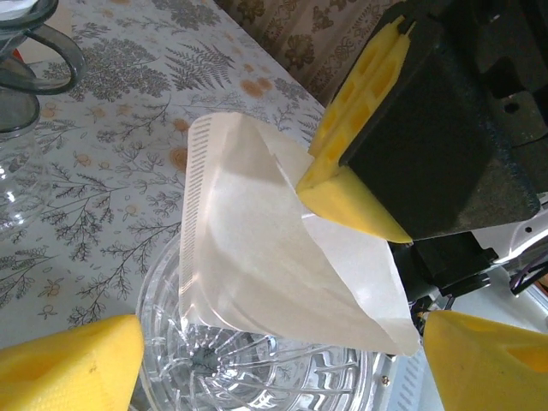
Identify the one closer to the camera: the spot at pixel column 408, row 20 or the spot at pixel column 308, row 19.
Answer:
spot at pixel column 408, row 20
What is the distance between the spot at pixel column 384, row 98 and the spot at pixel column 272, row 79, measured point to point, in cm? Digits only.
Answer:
55.8
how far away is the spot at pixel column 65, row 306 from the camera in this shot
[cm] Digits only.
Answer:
24.9
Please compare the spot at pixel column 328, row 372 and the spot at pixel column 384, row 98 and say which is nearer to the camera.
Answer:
spot at pixel column 384, row 98
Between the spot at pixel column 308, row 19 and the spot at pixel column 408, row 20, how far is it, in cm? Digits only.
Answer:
63.4
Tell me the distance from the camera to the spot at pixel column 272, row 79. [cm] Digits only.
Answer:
59.9
